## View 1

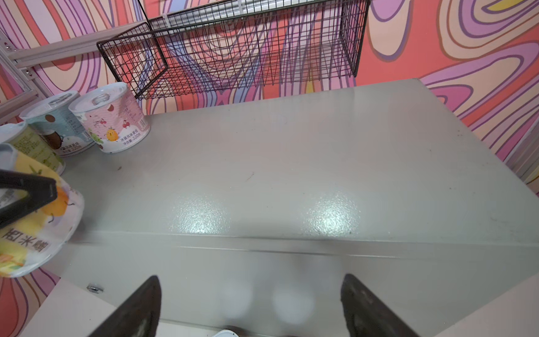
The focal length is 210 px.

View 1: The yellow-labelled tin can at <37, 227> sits 13.1 cm from the camera.
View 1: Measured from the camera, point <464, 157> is 18.0 cm away.
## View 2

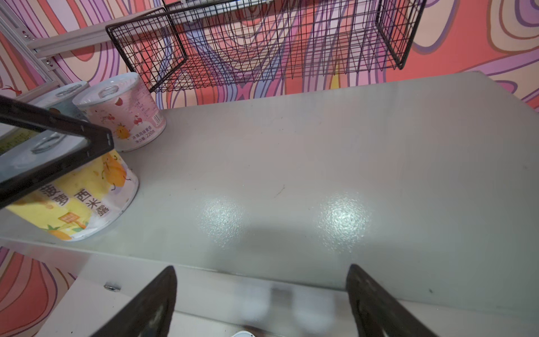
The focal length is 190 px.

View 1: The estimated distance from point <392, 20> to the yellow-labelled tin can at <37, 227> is 55.7 cm.
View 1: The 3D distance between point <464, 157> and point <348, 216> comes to 10.6 cm.
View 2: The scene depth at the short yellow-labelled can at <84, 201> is 14.4 cm.
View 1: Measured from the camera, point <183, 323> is 41.7 cm away.
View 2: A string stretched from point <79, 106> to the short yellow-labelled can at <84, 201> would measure 11.9 cm.
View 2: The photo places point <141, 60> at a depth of 47.8 cm.
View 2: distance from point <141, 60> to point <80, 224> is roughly 46.8 cm
